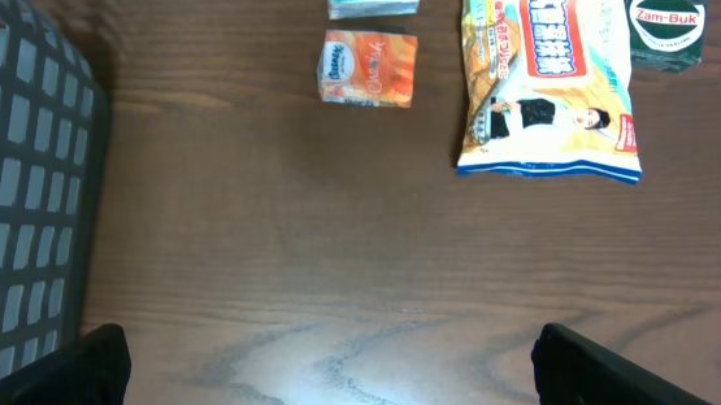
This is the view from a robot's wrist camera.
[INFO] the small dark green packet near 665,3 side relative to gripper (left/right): right
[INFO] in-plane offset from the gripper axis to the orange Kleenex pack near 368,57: 3.2 centimetres right, 2.7 centimetres up
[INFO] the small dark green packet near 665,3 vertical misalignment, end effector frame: 6.6 centimetres up
